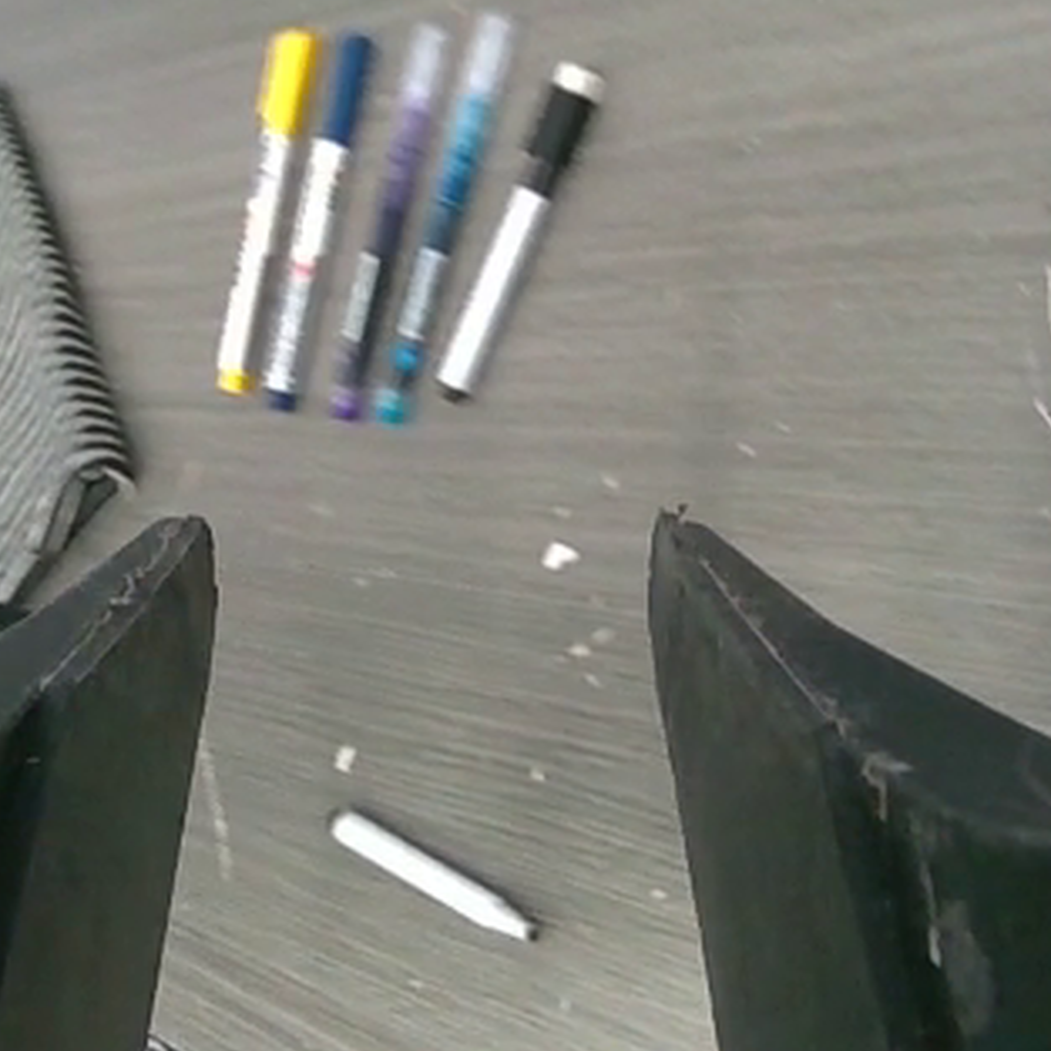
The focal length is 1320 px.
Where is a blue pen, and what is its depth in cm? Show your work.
Pixel: (491, 41)
Edges: (389, 422), (499, 17)
Size in the image = sqrt((499 - 389)^2 + (422 - 17)^2) = 420 px
Real size: about 14.0 cm
Depth = focal length * real size / size in the image = 1320 * 14.0 / 420 = 44.0 cm
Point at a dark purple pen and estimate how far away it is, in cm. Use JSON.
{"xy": [424, 62], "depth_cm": 46.0}
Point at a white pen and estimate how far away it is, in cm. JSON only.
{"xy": [371, 841], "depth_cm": 41.0}
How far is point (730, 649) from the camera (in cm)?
10.4
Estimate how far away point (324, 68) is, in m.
0.51
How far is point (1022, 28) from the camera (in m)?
0.32
